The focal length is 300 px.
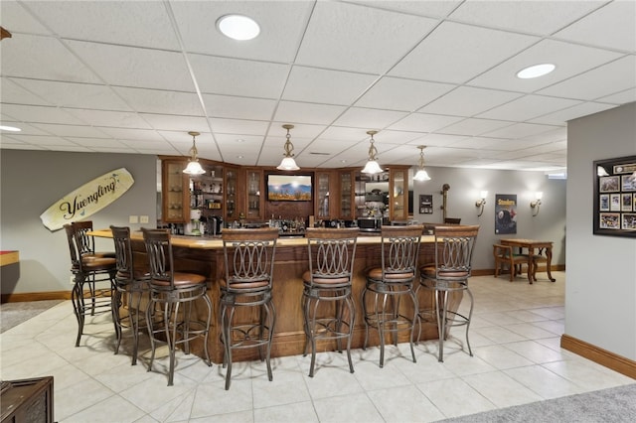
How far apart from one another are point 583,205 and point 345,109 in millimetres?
2747

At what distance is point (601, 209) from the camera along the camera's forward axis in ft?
9.82

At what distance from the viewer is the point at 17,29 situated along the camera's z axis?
1694 millimetres

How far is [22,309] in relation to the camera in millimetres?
4551

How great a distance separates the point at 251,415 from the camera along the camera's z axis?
7.09 feet

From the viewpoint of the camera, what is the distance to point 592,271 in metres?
3.09

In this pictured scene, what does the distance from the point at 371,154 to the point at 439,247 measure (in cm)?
153

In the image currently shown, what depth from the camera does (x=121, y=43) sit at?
184 centimetres

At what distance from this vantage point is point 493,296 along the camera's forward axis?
543 cm

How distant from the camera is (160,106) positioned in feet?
9.69

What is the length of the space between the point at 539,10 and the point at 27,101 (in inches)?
161

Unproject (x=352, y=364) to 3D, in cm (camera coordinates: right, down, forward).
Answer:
(32, 144, 279)

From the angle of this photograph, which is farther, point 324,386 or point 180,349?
point 180,349

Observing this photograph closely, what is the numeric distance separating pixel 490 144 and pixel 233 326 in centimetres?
446

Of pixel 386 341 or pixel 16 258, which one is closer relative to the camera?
pixel 386 341

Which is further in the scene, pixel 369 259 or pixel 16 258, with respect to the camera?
pixel 16 258

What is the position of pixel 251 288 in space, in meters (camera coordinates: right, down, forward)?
(-0.56, 0.65, 2.50)

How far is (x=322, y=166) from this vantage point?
6973 mm

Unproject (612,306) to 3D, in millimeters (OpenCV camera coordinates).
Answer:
(2885, 929, 2910)

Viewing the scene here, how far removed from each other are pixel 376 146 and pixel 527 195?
17.3 feet

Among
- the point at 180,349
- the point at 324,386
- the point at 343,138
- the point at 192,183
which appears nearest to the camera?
the point at 324,386

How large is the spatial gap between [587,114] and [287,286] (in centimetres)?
364

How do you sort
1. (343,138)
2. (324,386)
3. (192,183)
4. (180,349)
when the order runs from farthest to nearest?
(192,183), (343,138), (180,349), (324,386)
